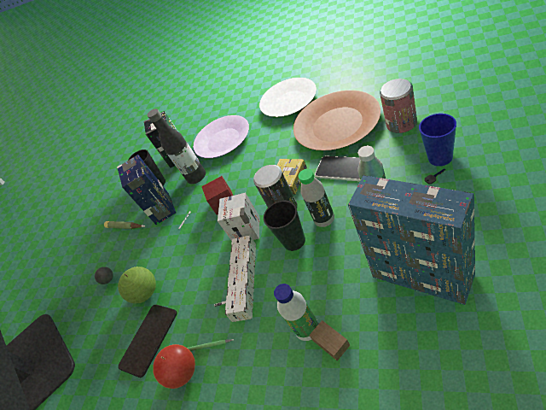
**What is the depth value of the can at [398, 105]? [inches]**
Around 38.8 inches.

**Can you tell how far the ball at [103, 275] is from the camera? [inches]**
Maybe 41.1 inches.

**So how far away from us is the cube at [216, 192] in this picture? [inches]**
It's about 41.6 inches away.

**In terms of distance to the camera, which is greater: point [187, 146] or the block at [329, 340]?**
Point [187, 146].

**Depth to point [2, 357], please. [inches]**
Somewhere near 35.3 inches.

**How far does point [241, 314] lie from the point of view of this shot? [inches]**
It's roughly 33.6 inches from the lens.

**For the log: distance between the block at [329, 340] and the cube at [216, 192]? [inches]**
About 18.3 inches apart.

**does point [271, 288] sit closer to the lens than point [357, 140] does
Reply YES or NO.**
YES

